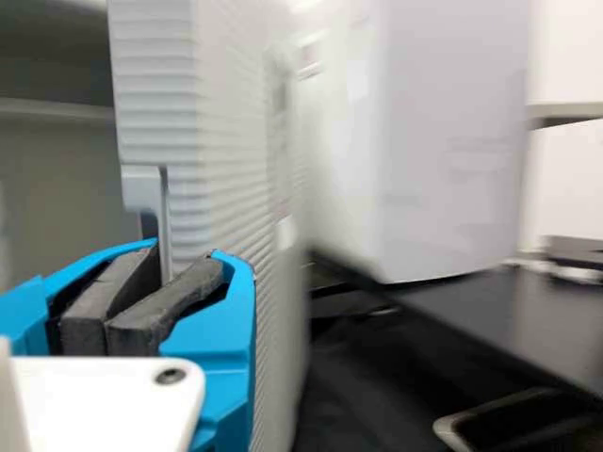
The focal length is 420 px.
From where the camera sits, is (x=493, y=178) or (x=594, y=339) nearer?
(x=594, y=339)

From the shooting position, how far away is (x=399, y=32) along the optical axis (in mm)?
431

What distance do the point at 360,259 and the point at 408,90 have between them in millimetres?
192

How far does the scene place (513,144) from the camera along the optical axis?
53.0cm

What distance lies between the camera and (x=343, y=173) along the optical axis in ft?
1.667

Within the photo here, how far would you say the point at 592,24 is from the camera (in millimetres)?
709

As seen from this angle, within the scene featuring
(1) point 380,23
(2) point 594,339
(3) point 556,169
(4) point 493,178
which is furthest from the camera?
(3) point 556,169

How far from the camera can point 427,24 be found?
1.453 feet

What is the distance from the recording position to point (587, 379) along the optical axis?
0.304 meters

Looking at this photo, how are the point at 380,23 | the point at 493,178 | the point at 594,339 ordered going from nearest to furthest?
the point at 594,339
the point at 380,23
the point at 493,178

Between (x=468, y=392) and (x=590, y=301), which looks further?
(x=468, y=392)

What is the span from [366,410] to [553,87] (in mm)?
663

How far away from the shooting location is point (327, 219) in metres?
0.543

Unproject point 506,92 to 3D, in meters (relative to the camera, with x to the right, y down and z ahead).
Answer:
(0.248, -0.155, 0.510)

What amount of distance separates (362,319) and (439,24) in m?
0.483

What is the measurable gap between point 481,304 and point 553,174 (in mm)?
492

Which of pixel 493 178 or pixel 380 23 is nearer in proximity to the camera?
pixel 380 23

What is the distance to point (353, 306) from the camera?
0.805 m

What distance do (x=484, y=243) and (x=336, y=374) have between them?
26.0cm

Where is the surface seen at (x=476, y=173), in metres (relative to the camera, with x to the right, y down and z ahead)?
(0.212, -0.059, 0.510)

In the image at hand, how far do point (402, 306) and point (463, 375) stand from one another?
19.3cm

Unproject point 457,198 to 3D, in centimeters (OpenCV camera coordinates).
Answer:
(18.7, -2.9, 50.3)

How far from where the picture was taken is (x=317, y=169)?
1.814 feet
